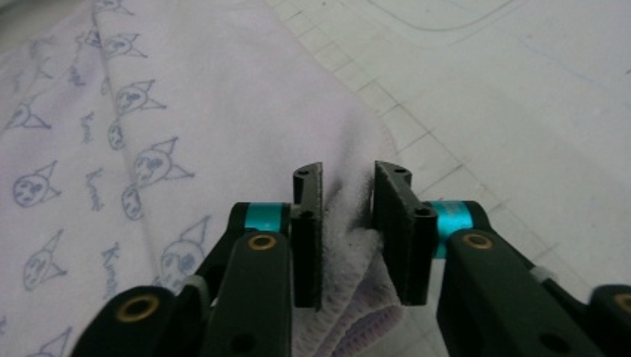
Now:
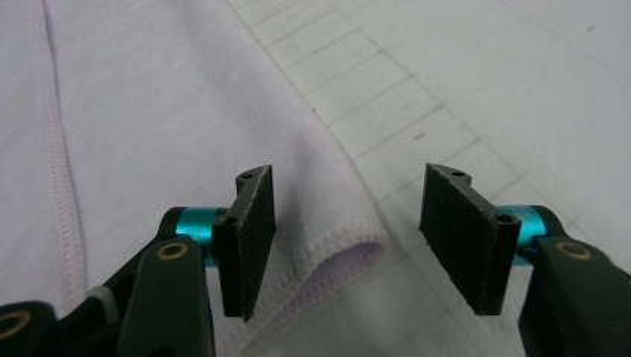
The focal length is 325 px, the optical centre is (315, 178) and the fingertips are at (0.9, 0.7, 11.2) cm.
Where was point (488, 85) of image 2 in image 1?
[512, 141]
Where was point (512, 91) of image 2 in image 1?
[539, 148]
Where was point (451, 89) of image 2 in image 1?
[472, 147]
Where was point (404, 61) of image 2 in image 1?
[421, 116]
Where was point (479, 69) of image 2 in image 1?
[502, 122]
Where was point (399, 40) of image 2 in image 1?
[416, 93]
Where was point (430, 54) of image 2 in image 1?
[449, 107]
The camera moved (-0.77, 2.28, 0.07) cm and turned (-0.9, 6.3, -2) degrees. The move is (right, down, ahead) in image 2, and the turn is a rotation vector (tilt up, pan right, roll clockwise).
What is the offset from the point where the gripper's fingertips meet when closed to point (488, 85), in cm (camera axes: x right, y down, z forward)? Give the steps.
In image 1: (512, 141)
Lens distortion: small
With the camera's turn undone = (512, 141) rotated by (0.9, -6.3, 2) degrees = (467, 144)
Shift in y = 144 − 85 = 59 px
Pixels from centre = 144 − 178 = -34 px
Depth = (focal length × move down − pixels from centre × move ahead) ÷ shift = (325 × 2.28 − (-34) × 0.07) ÷ 59 = (741 − (-2.38)) ÷ 59 = 743.38 ÷ 59 = 12.6 cm
Right of the camera = (x − centre x) × depth ÷ focal length = (488 − 315) × 12.6 ÷ 325 = 6.7 cm
Down from the camera = (y − centre y) × depth ÷ focal length = (85 − 178) × 12.6 ÷ 325 = -3.6 cm
Offset = (right, down, depth) − fingertips = (6.7, -3.6, 12.6) − (0.9, 0.7, 11.2) = (5.8, -4.3, 1.4) cm
Is that point where the fingertips would close? no
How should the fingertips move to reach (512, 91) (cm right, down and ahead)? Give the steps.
In image 1: (539, 148)
Lens distortion: small
With the camera's turn undone = (539, 148) rotated by (0.9, -6.3, 2) degrees = (491, 152)
Shift in y = 152 − 91 = 61 px
Pixels from centre = 152 − 178 = -26 px
Depth = (focal length × move down − pixels from centre × move ahead) ÷ shift = (325 × 2.28 − (-26) × 0.07) ÷ 61 = (741 − (-1.82)) ÷ 61 = 742.82 ÷ 61 = 12.2 cm
Right of the camera = (x − centre x) × depth ÷ focal length = (512 − 315) × 12.2 ÷ 325 = 7.4 cm
Down from the camera = (y − centre y) × depth ÷ focal length = (91 − 178) × 12.2 ÷ 325 = -3.3 cm
Offset = (right, down, depth) − fingertips = (7.4, -3.3, 12.2) − (0.9, 0.7, 11.2) = (6.5, -4.0, 1.0) cm
Is that point where the fingertips would close? no
